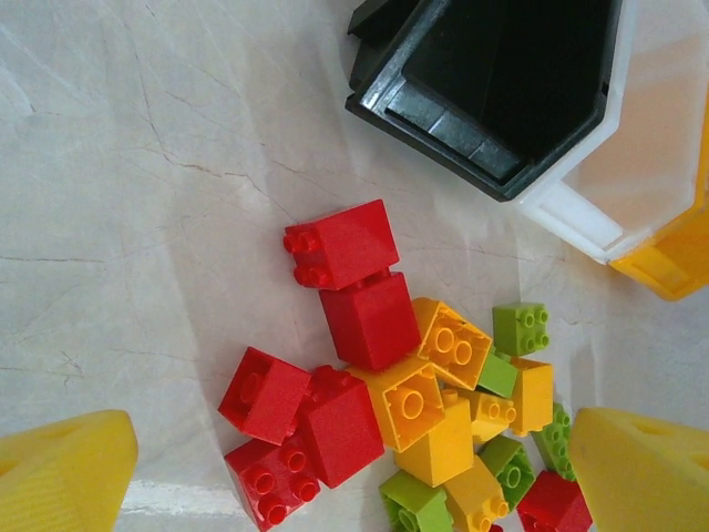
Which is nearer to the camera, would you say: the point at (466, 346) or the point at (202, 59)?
the point at (202, 59)

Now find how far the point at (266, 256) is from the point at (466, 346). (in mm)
119 mm

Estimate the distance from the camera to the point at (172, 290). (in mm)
183 mm

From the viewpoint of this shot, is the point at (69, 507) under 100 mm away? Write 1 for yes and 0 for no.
1

